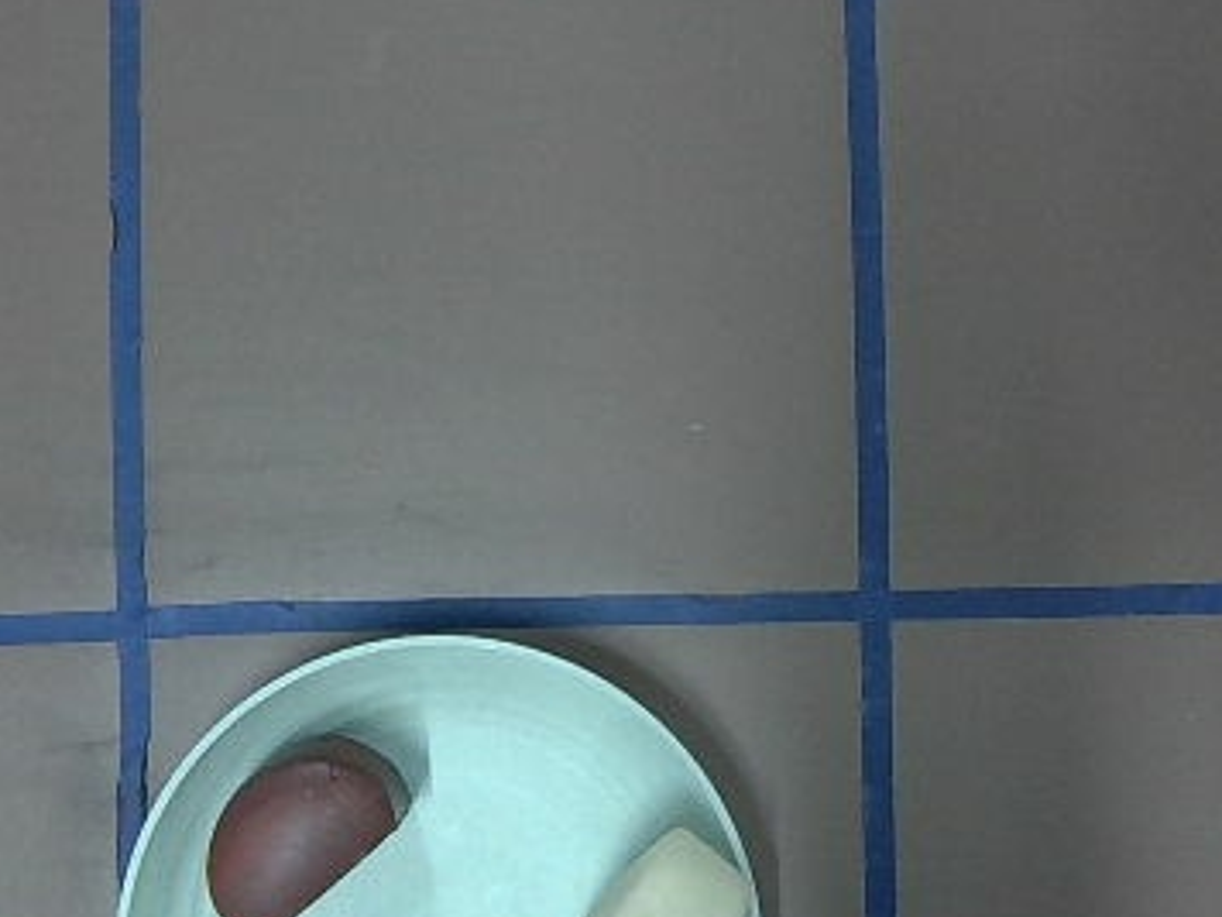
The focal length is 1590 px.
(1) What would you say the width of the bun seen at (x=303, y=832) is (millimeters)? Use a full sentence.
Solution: A gripper closing on the bun seen at (x=303, y=832) needs an opening of about 40 millimeters.
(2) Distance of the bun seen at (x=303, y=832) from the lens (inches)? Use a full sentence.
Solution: From where the picture was taken, the bun seen at (x=303, y=832) is about 18.7 inches away.
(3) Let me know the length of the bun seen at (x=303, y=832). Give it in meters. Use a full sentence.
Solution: Along its longest axis, the bun seen at (x=303, y=832) measures 0.063 meters.
